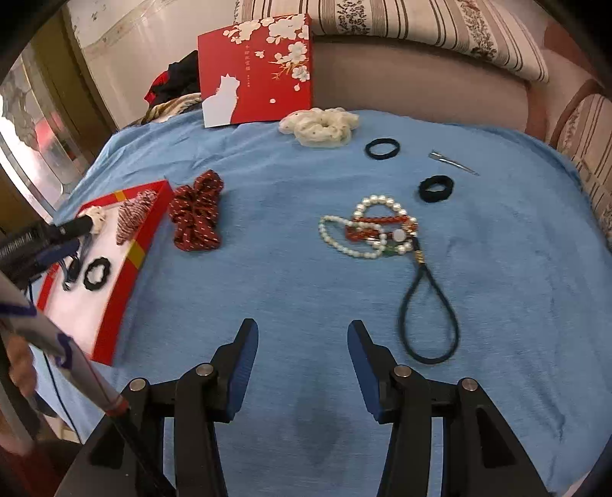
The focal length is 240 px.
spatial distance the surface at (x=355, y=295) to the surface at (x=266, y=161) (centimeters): 23.0
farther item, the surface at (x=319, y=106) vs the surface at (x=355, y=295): surface at (x=319, y=106)
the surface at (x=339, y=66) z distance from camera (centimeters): 36.0
